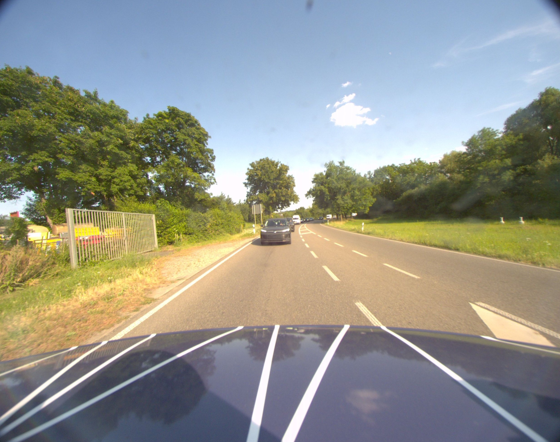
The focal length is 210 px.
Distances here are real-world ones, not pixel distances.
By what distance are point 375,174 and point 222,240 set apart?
7125cm

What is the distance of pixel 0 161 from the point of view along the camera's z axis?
16627 millimetres

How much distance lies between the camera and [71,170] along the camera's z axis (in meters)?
19.8

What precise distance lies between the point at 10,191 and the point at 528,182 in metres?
63.1

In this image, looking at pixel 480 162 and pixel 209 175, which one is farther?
pixel 480 162

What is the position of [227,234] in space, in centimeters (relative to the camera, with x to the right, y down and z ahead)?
(-529, 135, 2064)

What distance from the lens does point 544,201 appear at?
28724 mm

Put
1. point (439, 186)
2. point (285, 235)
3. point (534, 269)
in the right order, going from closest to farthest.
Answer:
1. point (534, 269)
2. point (285, 235)
3. point (439, 186)

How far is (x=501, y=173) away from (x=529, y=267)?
40634 millimetres

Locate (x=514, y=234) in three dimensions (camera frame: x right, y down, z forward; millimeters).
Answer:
(18362, 1059, 16401)

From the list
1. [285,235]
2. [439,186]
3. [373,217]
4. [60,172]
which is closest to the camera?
[285,235]

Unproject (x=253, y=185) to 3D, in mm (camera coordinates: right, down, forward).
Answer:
(-6133, -8008, 46840)

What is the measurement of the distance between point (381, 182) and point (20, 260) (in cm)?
8140

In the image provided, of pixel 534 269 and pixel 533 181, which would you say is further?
pixel 533 181

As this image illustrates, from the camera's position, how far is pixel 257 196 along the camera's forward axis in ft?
135

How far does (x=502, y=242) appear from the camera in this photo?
41.1 feet

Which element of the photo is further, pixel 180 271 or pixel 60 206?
pixel 60 206

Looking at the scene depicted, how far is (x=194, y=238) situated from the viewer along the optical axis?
17.0 m

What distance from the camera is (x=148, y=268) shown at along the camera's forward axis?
7.55m

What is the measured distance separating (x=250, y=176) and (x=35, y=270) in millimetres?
41615

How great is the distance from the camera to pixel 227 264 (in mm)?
7931

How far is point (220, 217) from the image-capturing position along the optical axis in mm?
20023

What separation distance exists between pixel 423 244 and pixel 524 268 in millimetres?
5165
